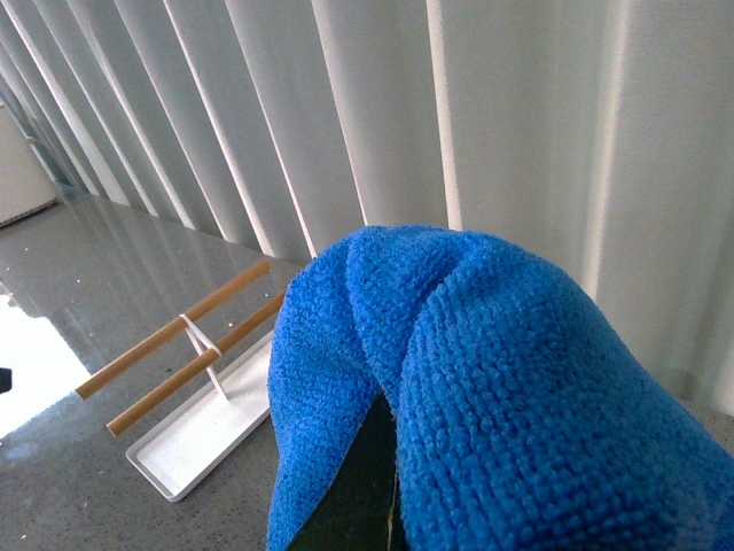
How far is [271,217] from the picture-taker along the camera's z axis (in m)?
0.79

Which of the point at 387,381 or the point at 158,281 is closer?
the point at 387,381

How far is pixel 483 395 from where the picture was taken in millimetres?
66

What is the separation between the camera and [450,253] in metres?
0.09

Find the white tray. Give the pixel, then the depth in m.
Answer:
(201,441), 0.523 m

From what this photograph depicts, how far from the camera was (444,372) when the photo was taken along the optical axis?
70 millimetres

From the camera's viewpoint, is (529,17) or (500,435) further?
(529,17)

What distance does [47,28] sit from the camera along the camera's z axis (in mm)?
876

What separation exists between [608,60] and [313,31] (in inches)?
12.45

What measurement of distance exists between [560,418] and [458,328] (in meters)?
0.02

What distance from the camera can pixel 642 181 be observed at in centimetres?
37.9

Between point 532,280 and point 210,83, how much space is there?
695 millimetres

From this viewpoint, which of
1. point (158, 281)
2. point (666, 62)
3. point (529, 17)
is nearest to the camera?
point (666, 62)

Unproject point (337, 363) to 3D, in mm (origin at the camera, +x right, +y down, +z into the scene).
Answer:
(-6, 18, 100)

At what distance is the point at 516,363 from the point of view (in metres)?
0.07

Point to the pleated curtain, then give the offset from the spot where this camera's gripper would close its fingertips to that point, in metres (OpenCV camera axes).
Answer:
[493, 115], offset (0.112, -0.180, 0.332)

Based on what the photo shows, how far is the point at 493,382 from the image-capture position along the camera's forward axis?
0.07 meters

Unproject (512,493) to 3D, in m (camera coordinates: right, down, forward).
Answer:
(0.019, 0.028, 0.060)
